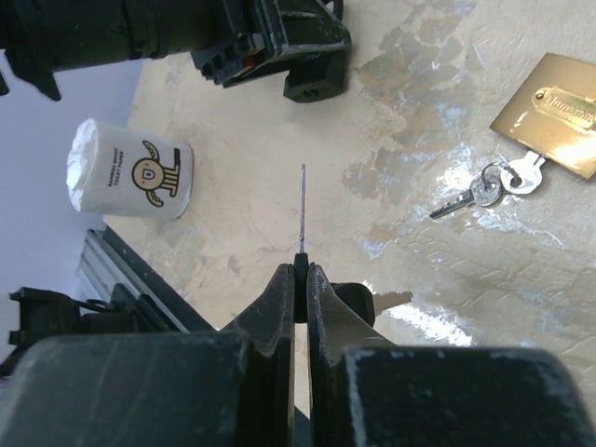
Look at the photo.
| depth of the point at (x=303, y=71) | 12 in. |
| Euclidean distance the point at (x=211, y=217) to the point at (x=303, y=71) | 7 in. |
| straight-line distance the point at (x=155, y=166) to the point at (x=46, y=135) | 12 in. |
| lens-to-point at (x=539, y=345) distance | 7 in. |
| the point at (x=155, y=166) camera distance | 16 in. |
| the point at (x=211, y=217) compared to the point at (x=350, y=85), nearer | The point at (x=350, y=85). |
| the point at (x=46, y=135) camera range | 23 in. |
| the point at (x=25, y=191) z-depth | 23 in. |
